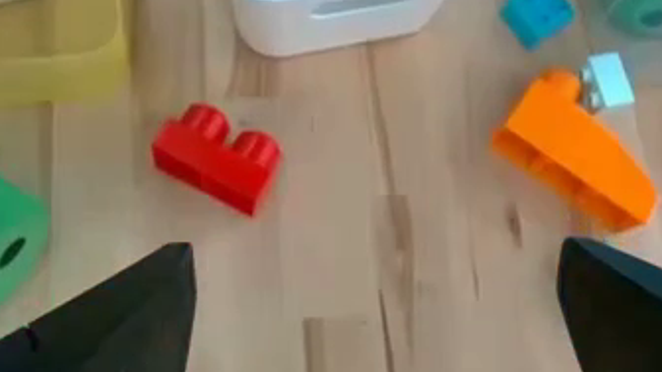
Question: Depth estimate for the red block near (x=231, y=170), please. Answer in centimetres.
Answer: I'd estimate 33.1 cm.

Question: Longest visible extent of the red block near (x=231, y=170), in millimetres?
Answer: I'd say 62 mm.

